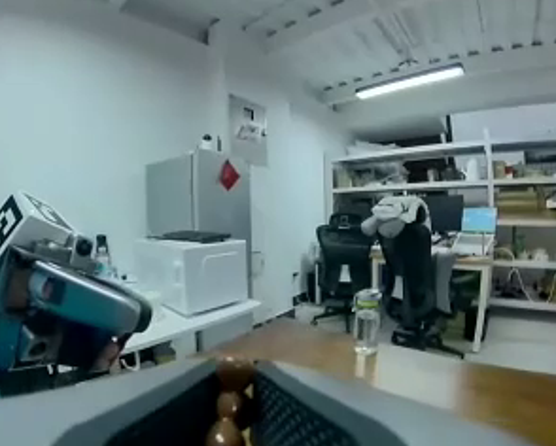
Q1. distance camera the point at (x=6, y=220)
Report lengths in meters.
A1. 0.201 meters.

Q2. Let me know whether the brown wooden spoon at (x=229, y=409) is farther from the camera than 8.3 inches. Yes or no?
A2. No.

